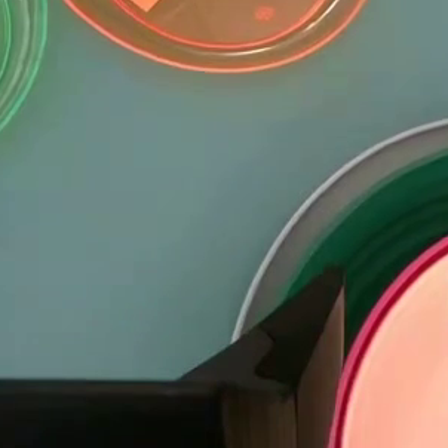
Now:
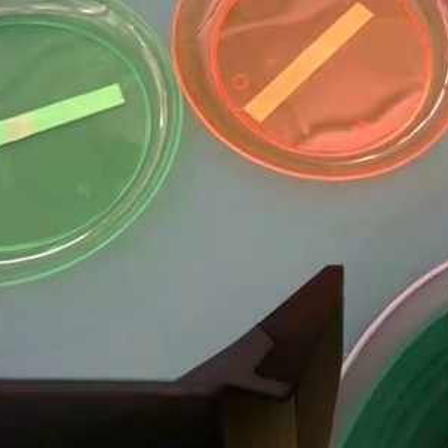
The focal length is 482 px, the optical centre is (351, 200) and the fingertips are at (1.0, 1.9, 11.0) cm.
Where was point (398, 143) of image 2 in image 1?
[305, 29]
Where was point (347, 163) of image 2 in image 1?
[250, 54]
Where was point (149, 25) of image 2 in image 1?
out of view
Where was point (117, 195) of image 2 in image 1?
out of view
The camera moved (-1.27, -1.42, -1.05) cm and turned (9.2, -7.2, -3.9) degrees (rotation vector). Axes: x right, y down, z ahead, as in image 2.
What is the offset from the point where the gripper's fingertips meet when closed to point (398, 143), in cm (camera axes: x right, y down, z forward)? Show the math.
In image 1: (305, 29)
Lens distortion: small
With the camera's turn undone = (305, 29) rotated by (-9.2, 7.2, 3.9) degrees = (375, 112)
Shift in y = 112 − 143 = -31 px
Pixels from centre = 112 − 200 = -88 px
Depth = (focal length × move down − pixels from centre × move ahead) ÷ shift = (482 × (-1.42) − (-88) × (-1.05)) ÷ (-31) = (-684.44 − 92.4) ÷ (-31) = -776.84 ÷ (-31) = 25.1 cm
Right of the camera = (x − centre x) × depth ÷ focal length = (398 − 351) × 25.1 ÷ 482 = 2.4 cm
Down from the camera = (y − centre y) × depth ÷ focal length = (143 − 200) × 25.1 ÷ 482 = -3.0 cm
Offset = (right, down, depth) − fingertips = (2.4, -3.0, 25.1) − (1.0, 1.9, 11.0) = (1.4, -4.9, 14.1) cm
Between the fingers? no
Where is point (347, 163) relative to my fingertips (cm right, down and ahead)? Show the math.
In image 1: (250, 54)
Lens distortion: small
With the camera's turn undone = (250, 54) rotated by (-9.2, 7.2, 3.9) degrees = (321, 133)
Shift in y = 133 − 163 = -30 px
Pixels from centre = 133 − 200 = -67 px
Depth = (focal length × move down − pixels from centre × move ahead) ÷ shift = (482 × (-1.42) − (-67) × (-1.05)) ÷ (-30) = (-684.44 − 70.35) ÷ (-30) = -754.79 ÷ (-30) = 25.2 cm
Right of the camera = (x − centre x) × depth ÷ focal length = (347 − 351) × 25.2 ÷ 482 = -0.2 cm
Down from the camera = (y − centre y) × depth ÷ focal length = (163 − 200) × 25.2 ÷ 482 = -1.9 cm
Offset = (right, down, depth) − fingertips = (-0.2, -1.9, 25.2) − (1.0, 1.9, 11.0) = (-1.2, -3.8, 14.2) cm
Between the fingers? no
